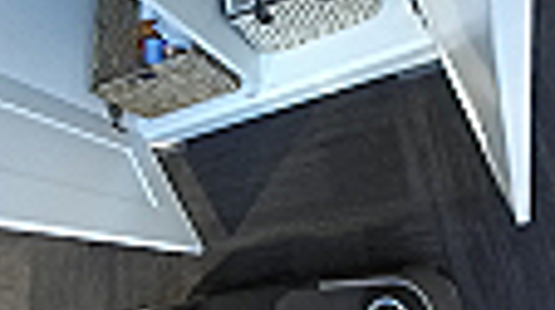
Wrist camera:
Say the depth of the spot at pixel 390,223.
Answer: 0.908 meters
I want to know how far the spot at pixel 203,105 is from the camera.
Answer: 1.121 meters
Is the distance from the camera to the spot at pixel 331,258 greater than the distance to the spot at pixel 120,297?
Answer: No
